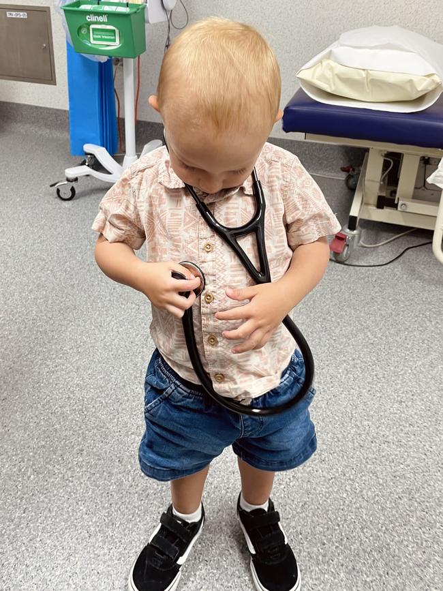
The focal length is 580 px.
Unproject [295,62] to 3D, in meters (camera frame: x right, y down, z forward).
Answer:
(0.32, -1.00, 2.47)

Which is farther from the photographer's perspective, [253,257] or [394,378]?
[394,378]

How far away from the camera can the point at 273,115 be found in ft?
1.94

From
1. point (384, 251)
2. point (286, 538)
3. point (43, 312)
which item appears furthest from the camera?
point (384, 251)

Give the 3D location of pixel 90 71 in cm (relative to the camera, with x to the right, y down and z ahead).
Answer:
(-56, -96, 248)

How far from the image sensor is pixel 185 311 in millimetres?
678

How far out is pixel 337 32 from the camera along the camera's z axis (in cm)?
236

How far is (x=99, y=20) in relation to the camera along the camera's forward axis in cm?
211

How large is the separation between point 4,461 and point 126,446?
9.7 inches

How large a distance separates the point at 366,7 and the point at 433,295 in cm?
125

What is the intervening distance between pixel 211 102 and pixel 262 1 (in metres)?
2.14

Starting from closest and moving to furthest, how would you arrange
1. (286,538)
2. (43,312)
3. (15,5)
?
(286,538), (43,312), (15,5)

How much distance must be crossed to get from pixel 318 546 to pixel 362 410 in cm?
38

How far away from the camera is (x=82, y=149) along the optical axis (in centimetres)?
264

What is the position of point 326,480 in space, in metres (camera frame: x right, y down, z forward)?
(0.21, 0.37, 1.16)

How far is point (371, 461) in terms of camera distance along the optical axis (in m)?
1.20

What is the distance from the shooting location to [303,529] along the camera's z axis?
1065mm

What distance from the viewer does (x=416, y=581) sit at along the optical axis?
99 cm

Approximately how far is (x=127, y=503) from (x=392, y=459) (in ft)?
1.80

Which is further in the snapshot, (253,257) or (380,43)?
(380,43)

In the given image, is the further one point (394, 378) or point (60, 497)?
point (394, 378)

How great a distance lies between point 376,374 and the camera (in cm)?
144

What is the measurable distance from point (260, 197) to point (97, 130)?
6.83ft
